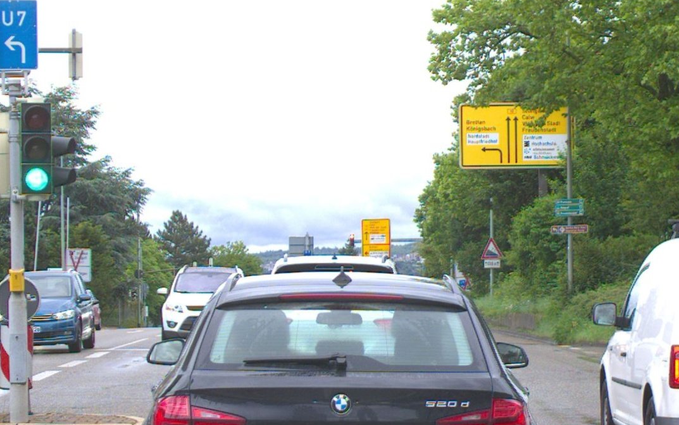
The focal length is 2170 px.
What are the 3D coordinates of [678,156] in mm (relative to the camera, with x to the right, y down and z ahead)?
(8142, -1332, 52038)

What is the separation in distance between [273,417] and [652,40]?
45.4m

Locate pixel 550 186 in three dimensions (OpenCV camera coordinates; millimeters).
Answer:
(6825, -829, 69877)

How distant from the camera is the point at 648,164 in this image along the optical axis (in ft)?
204

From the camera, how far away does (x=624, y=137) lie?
62.8 m

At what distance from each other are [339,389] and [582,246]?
5446 cm

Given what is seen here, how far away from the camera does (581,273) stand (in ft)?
190

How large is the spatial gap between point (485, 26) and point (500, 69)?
7.12 ft

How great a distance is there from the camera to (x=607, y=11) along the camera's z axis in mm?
53778

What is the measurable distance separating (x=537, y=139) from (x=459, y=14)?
12344 mm

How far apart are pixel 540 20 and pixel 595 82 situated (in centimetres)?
322

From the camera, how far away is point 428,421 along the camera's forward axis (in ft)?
28.8

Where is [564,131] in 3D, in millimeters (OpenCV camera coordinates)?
(7002, -2491, 67349)

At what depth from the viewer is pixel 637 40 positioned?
53672 millimetres

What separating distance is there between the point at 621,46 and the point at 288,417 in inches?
1809

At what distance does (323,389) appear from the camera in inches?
348

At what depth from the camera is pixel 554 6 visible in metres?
54.7

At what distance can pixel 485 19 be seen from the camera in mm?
53797
